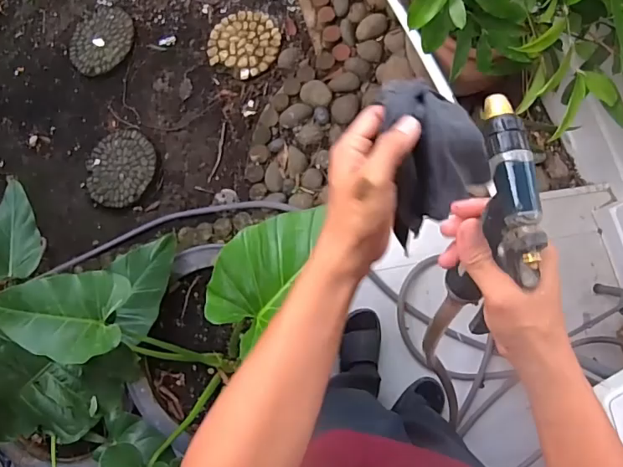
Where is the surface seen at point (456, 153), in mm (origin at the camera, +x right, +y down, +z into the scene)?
(113, -65, 396)

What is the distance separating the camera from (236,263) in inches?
25.46

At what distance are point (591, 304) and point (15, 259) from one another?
4.563 ft

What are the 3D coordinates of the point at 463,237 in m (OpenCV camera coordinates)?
(0.099, 0.002, 0.329)

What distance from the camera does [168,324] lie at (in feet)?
3.30

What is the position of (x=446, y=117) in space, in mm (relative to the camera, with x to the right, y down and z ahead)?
(102, -92, 384)

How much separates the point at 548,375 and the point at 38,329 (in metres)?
0.70

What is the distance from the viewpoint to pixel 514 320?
1.046ft

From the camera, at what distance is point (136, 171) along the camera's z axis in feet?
5.21

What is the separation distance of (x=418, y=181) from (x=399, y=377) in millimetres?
942

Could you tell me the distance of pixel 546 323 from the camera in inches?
12.56

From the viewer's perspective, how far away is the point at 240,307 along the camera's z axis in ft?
2.12

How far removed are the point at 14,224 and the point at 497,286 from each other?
3.353 ft

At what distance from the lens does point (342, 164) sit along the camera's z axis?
1.253ft

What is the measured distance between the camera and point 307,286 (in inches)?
14.75

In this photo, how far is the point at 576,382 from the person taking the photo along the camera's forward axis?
309 millimetres
